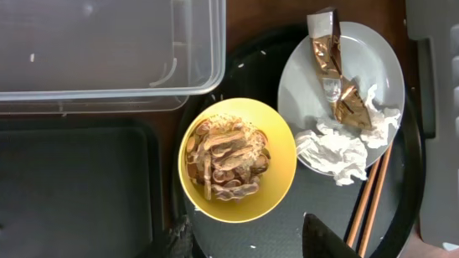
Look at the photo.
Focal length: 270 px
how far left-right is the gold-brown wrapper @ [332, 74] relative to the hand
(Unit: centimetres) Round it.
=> Right 9 centimetres
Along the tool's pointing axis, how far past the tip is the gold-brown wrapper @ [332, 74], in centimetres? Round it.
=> ~23 centimetres
